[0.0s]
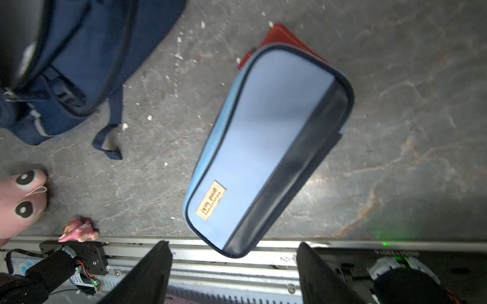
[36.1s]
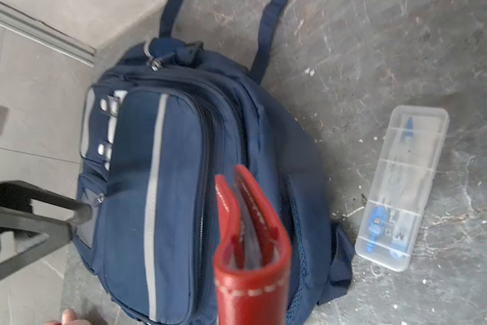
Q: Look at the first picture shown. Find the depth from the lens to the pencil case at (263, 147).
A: Approximately 183 millimeters
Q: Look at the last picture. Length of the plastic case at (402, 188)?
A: Approximately 127 millimeters
